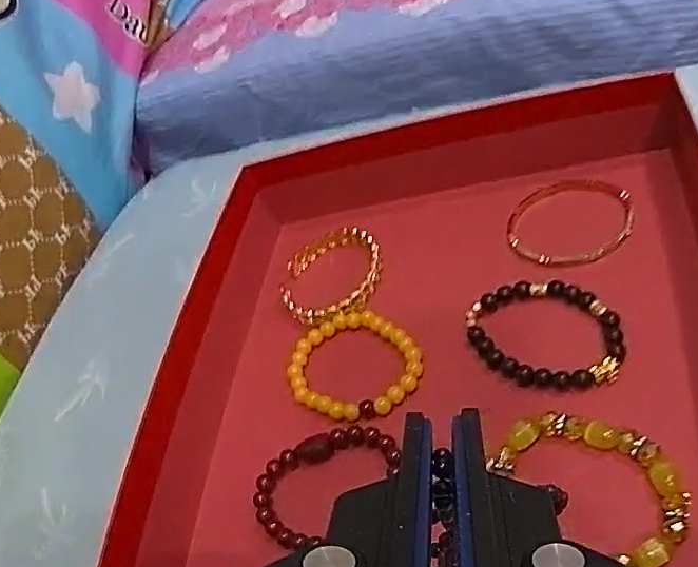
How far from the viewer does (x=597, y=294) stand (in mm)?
269

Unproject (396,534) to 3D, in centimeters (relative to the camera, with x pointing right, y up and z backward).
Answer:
(0.6, -3.5, -8.7)

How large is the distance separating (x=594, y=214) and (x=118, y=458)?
27.8 cm

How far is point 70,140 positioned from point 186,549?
0.35m

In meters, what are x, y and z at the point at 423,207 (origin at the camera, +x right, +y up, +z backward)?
(0.040, 0.042, -0.355)

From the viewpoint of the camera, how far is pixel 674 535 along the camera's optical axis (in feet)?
0.61

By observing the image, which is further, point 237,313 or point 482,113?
point 237,313

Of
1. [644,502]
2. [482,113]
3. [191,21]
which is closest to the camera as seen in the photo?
[644,502]

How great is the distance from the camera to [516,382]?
0.26 meters

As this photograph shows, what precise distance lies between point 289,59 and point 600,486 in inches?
15.54

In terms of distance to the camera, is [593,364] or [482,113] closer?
[593,364]

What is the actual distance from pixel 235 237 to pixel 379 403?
130mm

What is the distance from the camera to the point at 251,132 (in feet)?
1.74

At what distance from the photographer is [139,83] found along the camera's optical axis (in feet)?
1.92

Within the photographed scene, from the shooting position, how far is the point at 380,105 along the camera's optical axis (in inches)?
18.73

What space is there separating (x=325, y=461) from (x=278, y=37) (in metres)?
0.38

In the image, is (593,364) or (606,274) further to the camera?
(606,274)

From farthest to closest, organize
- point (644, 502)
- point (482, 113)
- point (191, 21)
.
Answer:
1. point (191, 21)
2. point (482, 113)
3. point (644, 502)

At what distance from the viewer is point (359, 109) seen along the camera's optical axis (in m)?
0.48

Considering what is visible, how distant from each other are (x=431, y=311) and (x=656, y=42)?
0.791ft

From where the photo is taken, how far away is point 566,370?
0.826 feet

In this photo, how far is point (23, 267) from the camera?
1.455 ft

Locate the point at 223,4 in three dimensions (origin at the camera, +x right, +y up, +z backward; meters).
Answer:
(-0.141, 0.294, -0.645)
